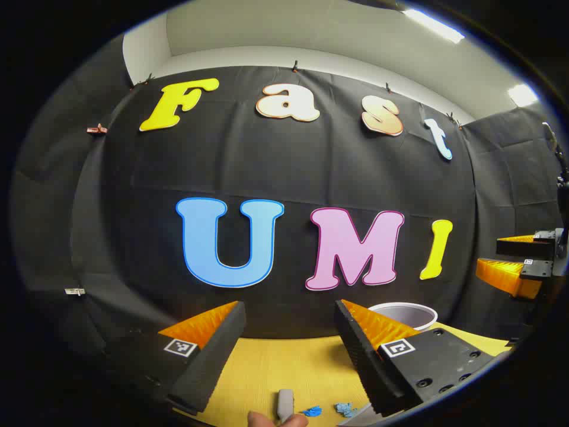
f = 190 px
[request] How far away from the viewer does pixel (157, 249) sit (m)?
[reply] It's about 0.508m away.
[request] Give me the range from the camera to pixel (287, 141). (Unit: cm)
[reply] It's roughly 56.6cm from the lens.
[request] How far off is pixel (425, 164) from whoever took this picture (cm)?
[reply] Somewhere near 59.4cm.
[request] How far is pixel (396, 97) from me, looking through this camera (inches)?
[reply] I'd say 24.3in.
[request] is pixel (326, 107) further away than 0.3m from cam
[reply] Yes
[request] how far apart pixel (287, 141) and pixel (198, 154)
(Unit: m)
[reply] roughly 0.286m
